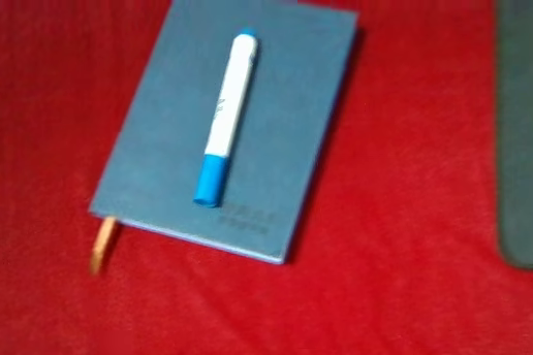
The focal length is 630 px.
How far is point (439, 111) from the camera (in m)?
0.500
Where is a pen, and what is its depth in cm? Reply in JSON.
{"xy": [244, 46], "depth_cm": 48.3}
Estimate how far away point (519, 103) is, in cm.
49.3
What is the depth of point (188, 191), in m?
0.470
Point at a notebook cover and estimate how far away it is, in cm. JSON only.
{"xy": [148, 183], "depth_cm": 47.4}
